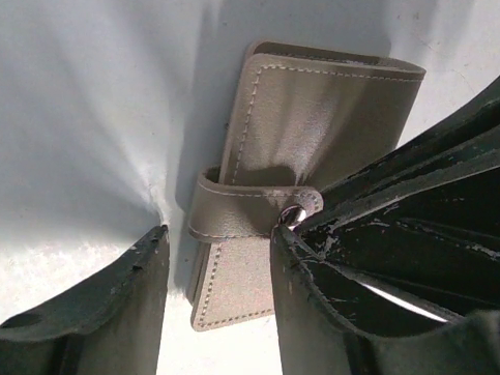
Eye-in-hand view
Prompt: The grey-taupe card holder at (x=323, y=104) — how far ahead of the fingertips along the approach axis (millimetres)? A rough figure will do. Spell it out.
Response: twenty-nine millimetres

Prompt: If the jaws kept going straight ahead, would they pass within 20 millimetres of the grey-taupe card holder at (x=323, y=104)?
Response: nope

